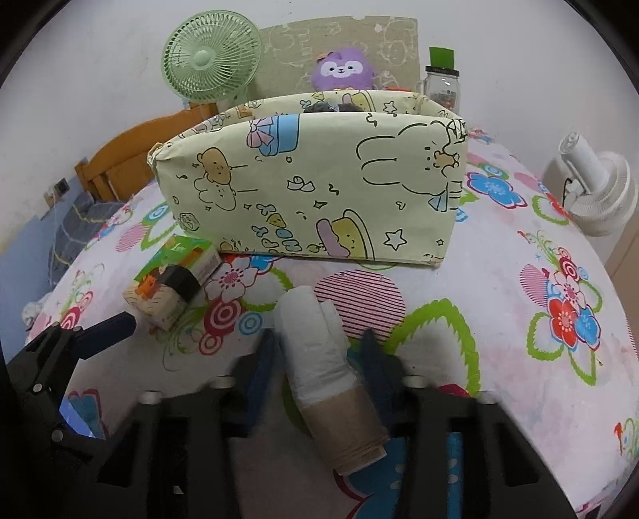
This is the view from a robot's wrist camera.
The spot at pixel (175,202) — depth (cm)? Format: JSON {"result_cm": 14.8}
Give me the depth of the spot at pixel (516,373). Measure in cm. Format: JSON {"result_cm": 9.5}
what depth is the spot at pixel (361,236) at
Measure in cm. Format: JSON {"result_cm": 14.5}
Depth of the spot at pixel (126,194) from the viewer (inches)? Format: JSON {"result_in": 32.3}
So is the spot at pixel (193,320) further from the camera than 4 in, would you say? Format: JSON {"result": true}
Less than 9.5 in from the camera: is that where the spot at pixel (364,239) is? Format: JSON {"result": true}
